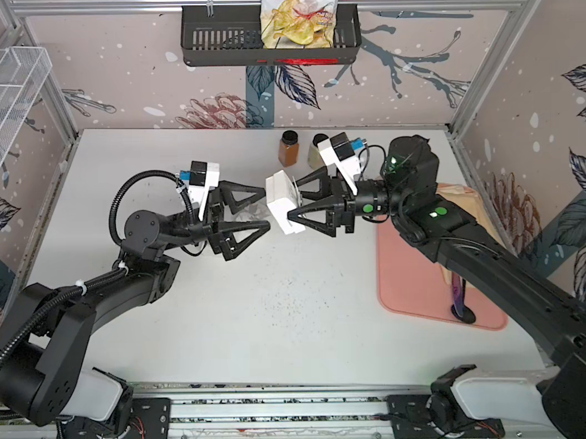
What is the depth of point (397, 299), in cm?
88.9
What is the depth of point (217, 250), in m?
0.656
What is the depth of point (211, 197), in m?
0.691
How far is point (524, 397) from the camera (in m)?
0.504
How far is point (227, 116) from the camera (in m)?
1.243
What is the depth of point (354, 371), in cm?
81.8
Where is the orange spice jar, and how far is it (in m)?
(289, 142), 1.073 m
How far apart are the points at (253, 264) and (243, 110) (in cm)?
48.5
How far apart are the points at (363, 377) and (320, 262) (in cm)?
24.5
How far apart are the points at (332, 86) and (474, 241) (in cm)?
72.3
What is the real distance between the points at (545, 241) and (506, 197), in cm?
16.2
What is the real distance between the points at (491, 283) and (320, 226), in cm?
23.3
